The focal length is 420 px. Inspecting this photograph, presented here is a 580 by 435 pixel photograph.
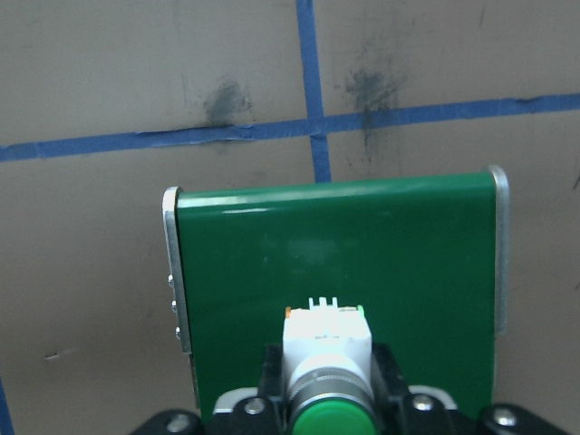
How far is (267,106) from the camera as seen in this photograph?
0.835ft

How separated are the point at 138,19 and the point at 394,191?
7.09 inches

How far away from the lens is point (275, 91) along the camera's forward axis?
0.253 m

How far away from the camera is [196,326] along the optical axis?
0.675 ft

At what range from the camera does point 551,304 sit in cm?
27.8

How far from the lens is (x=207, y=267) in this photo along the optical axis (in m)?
0.201

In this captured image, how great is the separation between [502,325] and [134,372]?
0.233m

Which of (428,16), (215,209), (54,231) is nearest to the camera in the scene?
(215,209)

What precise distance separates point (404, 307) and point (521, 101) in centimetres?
15.1

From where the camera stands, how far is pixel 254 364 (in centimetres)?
21.1

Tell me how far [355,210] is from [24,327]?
24.0 centimetres

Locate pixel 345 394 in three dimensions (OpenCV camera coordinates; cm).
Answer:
(1.5, 5.3, 12.3)

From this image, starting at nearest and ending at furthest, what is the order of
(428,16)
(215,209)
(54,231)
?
1. (215,209)
2. (428,16)
3. (54,231)

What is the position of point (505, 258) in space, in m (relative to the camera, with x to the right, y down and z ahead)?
(0.099, 0.021, 0.198)

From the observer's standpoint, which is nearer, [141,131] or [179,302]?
[179,302]

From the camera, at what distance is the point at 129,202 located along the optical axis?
0.870 ft

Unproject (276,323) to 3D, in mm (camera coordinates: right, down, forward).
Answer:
(-9, 54, 207)

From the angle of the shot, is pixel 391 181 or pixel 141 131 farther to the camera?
pixel 141 131

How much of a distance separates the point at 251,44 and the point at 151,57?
6.0 centimetres

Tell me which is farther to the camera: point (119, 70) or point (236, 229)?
point (119, 70)

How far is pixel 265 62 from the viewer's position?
0.250 metres

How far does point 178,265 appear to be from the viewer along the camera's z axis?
19.9 cm

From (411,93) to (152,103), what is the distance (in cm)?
15.7
